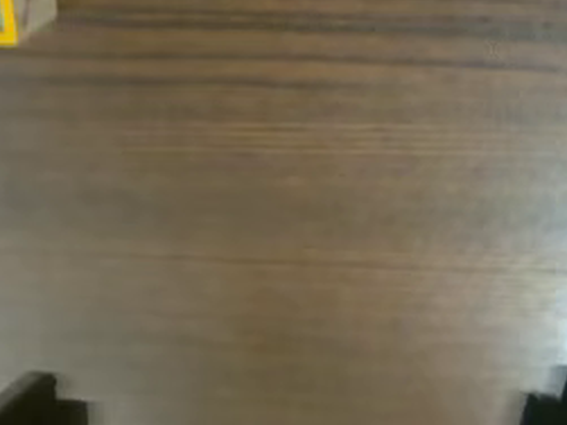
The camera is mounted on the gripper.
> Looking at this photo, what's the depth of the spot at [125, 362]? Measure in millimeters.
303 mm
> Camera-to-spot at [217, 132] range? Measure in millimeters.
246 mm
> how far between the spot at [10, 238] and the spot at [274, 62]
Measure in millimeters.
126 mm
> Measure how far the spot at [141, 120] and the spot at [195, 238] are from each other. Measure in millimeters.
48 mm
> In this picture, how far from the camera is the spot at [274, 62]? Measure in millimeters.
231 mm
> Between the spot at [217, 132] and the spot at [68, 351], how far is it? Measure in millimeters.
121 mm
